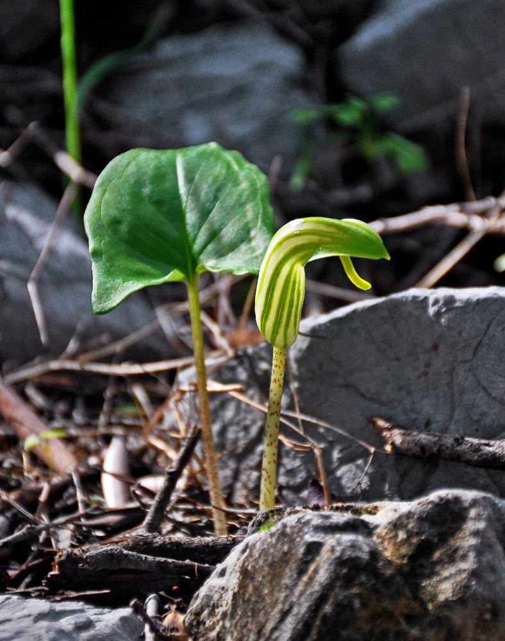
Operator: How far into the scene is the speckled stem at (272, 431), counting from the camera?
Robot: 20.6 centimeters
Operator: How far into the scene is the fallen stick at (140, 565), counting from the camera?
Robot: 19.4 centimeters
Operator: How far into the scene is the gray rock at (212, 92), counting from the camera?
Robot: 43.2 centimeters
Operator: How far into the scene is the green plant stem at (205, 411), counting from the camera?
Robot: 21.7 centimeters
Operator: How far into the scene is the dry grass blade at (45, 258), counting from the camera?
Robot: 32.8 centimeters
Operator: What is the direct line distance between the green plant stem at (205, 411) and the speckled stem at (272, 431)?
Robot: 2.0 centimeters
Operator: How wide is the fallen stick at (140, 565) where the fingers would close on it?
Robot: 1.3 centimeters
